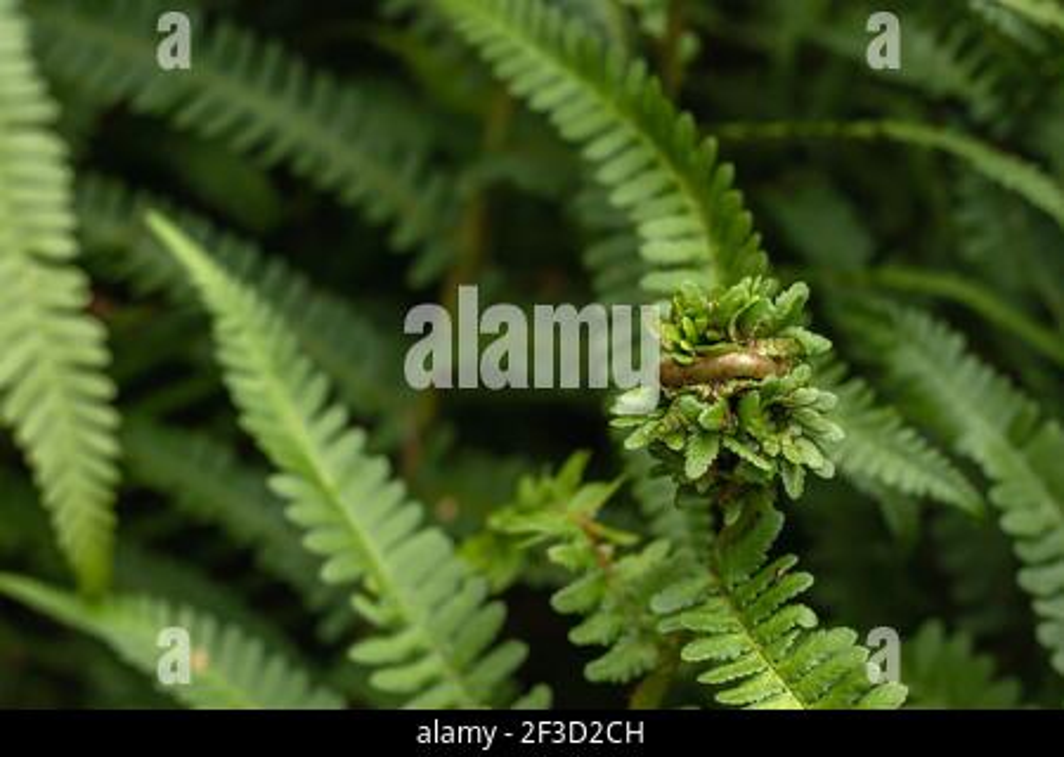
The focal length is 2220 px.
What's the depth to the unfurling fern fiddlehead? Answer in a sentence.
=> From the look of it, the unfurling fern fiddlehead is 21.5 inches from the camera.
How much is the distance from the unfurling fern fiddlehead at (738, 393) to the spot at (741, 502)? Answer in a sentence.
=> The unfurling fern fiddlehead at (738, 393) and the spot at (741, 502) are 1.3 inches apart.
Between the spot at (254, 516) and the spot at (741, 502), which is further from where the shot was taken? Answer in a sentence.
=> Of the spot at (741, 502) and the spot at (254, 516), the more distant from the viewpoint is the spot at (254, 516).
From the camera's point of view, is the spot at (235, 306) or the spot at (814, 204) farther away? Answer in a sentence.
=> For the spot at (814, 204) versus the spot at (235, 306), the deeper object is the spot at (814, 204).
